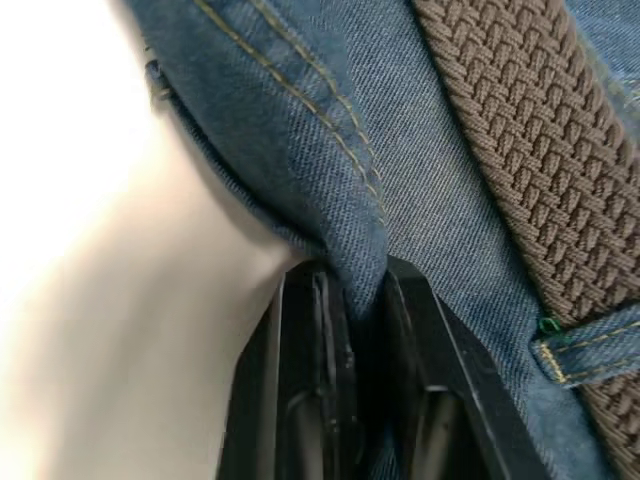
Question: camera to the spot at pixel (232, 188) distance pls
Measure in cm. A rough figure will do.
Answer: 9cm

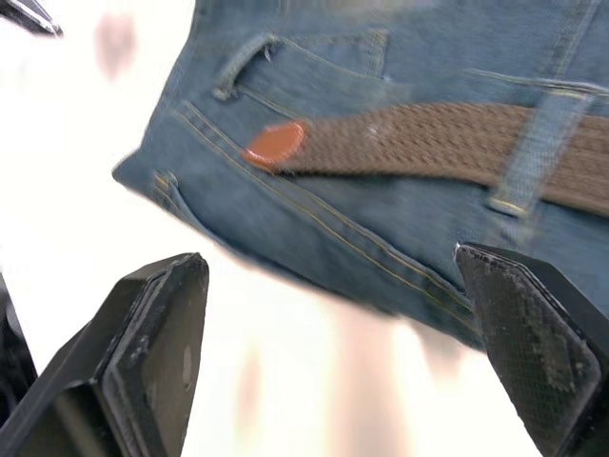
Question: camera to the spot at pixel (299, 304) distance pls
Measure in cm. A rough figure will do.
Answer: 20cm

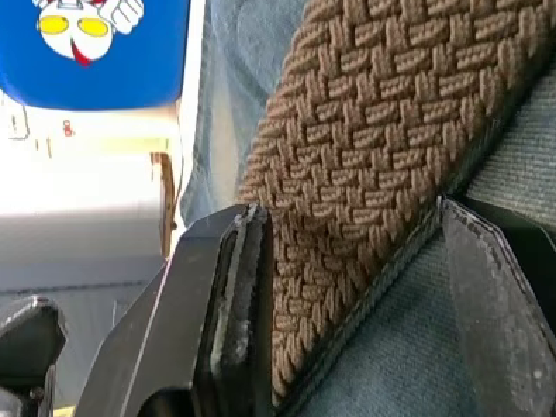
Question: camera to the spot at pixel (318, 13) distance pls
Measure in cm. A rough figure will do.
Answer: 9cm

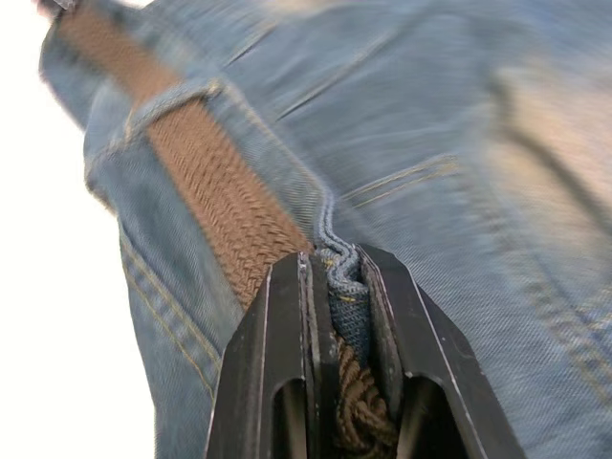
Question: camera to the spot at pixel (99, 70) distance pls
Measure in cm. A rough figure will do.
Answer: 20cm

